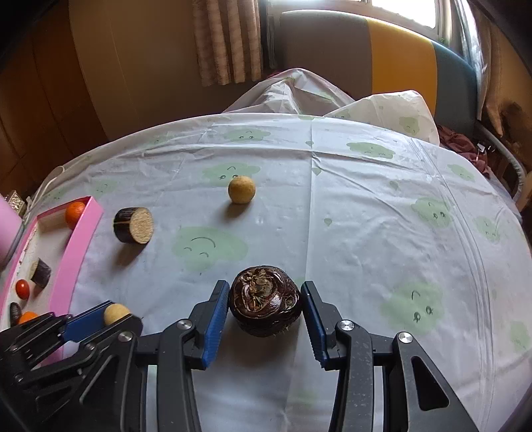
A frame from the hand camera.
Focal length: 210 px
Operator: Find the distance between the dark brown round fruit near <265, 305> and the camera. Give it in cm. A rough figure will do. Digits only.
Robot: 10
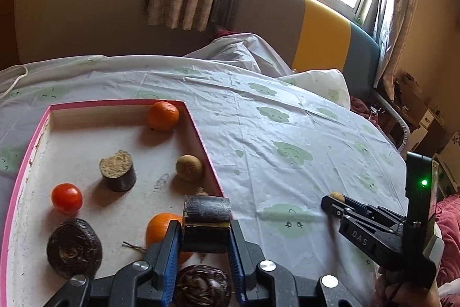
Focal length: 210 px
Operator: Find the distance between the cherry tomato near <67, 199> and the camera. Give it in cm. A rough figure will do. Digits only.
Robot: 15
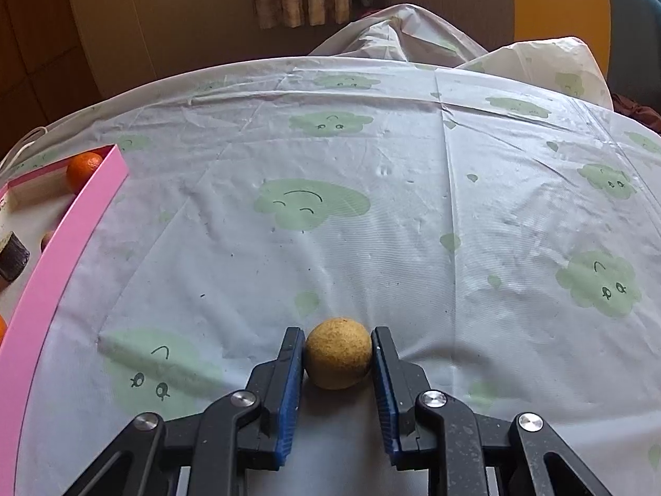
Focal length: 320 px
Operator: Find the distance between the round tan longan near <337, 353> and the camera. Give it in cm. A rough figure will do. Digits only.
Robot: 10
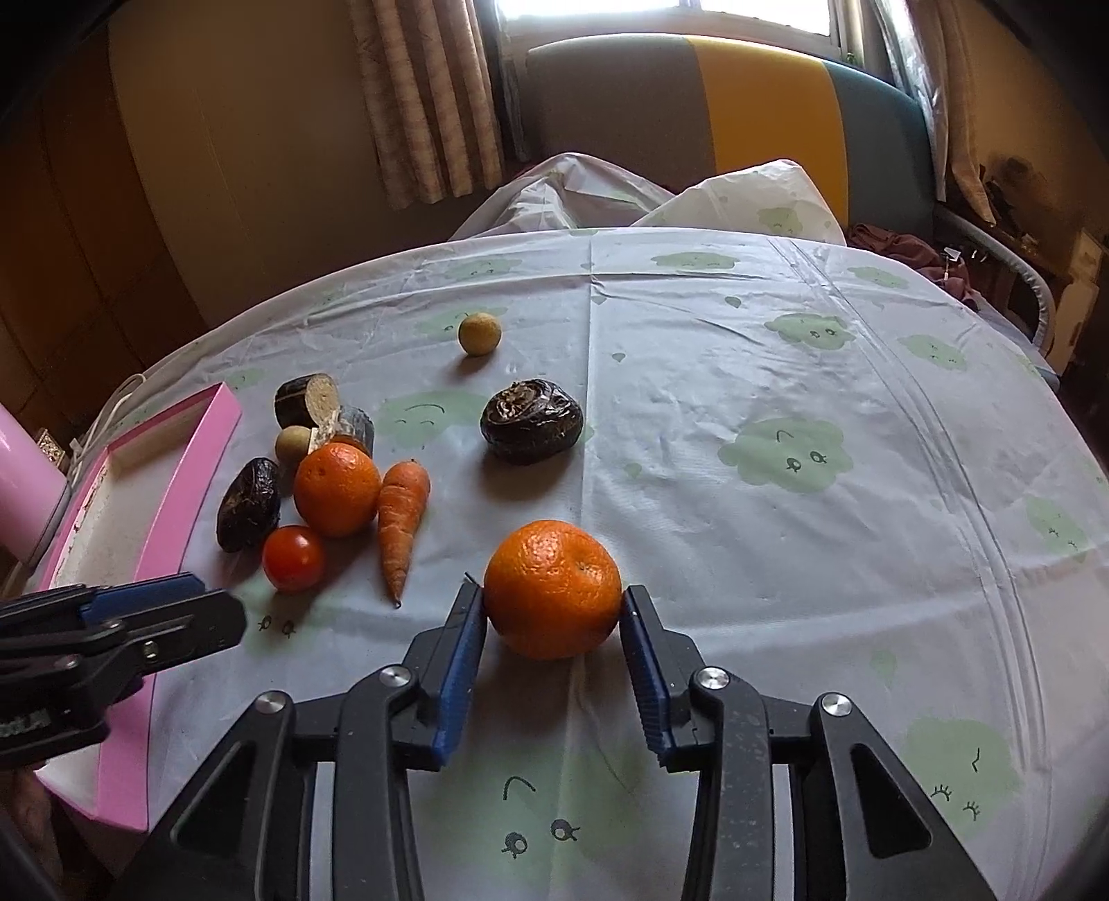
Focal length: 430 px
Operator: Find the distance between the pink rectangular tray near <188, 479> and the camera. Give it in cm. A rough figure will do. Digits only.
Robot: 19
